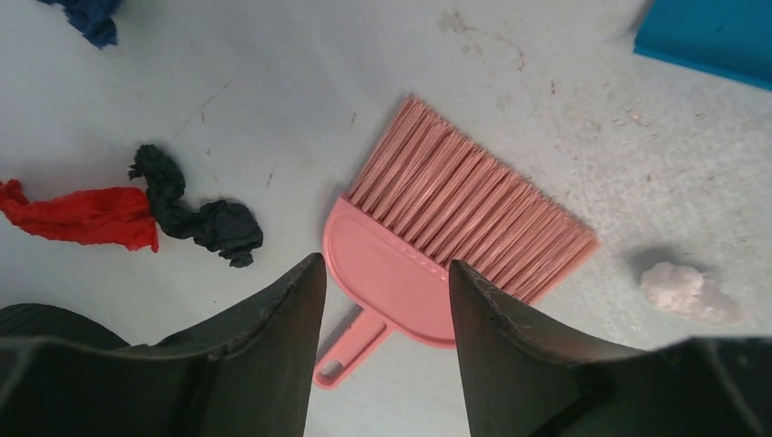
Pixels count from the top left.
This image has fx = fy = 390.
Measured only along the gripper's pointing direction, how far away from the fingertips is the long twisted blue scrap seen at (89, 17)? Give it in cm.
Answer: 10.9 cm.
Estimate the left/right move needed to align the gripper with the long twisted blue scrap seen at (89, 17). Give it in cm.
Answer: Left: 13.9 cm.
